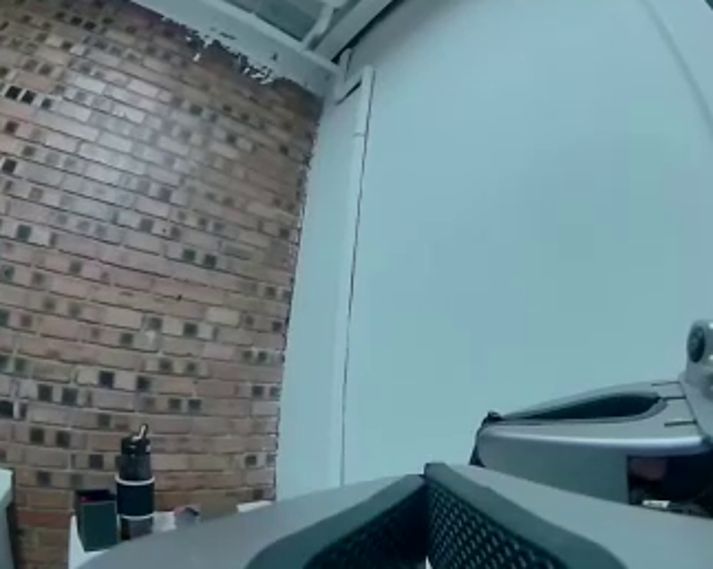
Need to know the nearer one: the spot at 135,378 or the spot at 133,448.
The spot at 133,448
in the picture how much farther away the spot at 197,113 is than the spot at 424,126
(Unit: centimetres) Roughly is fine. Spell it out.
Twenty-eight centimetres
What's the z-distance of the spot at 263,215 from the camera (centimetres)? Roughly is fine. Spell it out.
One hundred twenty-five centimetres
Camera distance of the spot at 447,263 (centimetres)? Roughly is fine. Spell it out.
Sixty-eight centimetres
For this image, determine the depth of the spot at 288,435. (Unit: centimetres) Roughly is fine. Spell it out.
One hundred six centimetres
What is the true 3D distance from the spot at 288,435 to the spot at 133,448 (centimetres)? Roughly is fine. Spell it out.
Fifty-one centimetres
